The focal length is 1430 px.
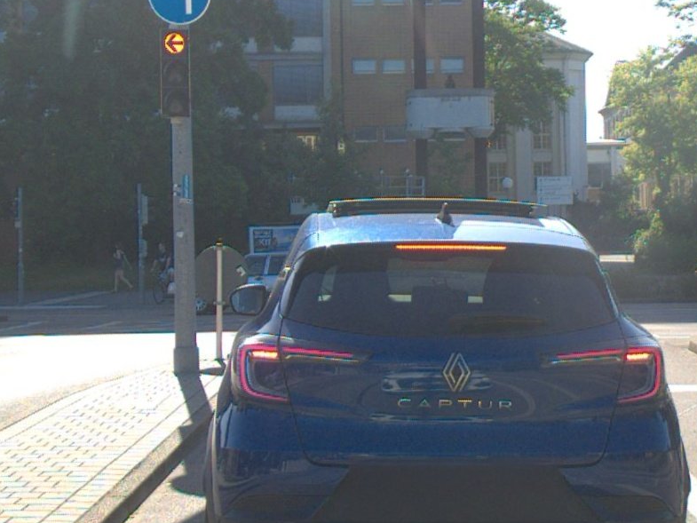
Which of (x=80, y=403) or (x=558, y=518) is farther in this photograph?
(x=80, y=403)

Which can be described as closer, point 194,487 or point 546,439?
point 546,439

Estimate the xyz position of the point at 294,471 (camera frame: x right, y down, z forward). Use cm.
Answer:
(-18, 68, 489)

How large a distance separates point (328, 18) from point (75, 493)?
73.0m

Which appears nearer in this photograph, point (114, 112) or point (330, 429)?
point (330, 429)

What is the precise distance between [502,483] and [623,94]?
74.6m

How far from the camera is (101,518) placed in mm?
7061

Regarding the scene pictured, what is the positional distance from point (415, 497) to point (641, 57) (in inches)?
3013

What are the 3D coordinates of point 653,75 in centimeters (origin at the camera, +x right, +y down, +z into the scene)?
(1680, -974, 7793)

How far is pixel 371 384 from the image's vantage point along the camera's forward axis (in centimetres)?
488

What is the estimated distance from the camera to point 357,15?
260ft

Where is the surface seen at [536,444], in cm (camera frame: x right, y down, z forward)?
(64, 59, 487)

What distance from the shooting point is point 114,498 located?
752 centimetres

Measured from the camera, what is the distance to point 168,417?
1082cm

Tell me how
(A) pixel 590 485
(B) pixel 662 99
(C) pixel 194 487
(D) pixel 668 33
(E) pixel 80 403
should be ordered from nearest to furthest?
(A) pixel 590 485, (C) pixel 194 487, (E) pixel 80 403, (D) pixel 668 33, (B) pixel 662 99

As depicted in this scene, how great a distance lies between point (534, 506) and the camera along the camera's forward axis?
4833 millimetres

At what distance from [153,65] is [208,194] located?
5101 mm

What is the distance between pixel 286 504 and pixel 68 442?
4845 millimetres

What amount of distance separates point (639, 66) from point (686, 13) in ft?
26.7

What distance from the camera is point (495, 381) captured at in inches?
192

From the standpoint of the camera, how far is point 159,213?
5340 centimetres

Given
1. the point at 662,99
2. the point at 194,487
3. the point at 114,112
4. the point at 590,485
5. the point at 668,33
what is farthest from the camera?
the point at 662,99

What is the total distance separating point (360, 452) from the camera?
4820mm
